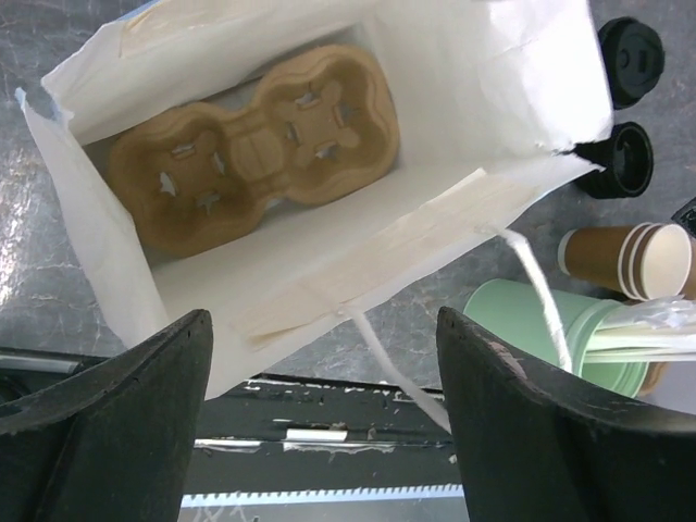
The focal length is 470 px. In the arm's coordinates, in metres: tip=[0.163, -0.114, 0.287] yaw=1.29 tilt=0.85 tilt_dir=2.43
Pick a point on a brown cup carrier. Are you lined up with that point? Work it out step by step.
Brown cup carrier: pixel (207, 162)
Going straight down, the gripper lands at: (192, 251)
Offset right in the image ≈ 0.016 m
Offset up in the image ≈ 0.069 m
Image right, in the arm's axes = (cos(yaw), sin(yaw)) = (cos(1.29), sin(1.29)) = (0.277, 0.961)
Image up, in the arm's axes = (-sin(yaw), cos(yaw)) = (-0.961, 0.277)
Move = offset right × image right + offset up × image up = 0.016 × (0.277, 0.961) + 0.069 × (-0.961, 0.277) = (-0.062, 0.034) m
Target = tip + move = (0.163, -0.114) + (-0.062, 0.034) = (0.101, -0.080) m
Length of the move = √((-0.062)² + 0.034²) = 0.071 m
Lined up (within 0.02 m)? 0.071 ≥ 0.02, so no
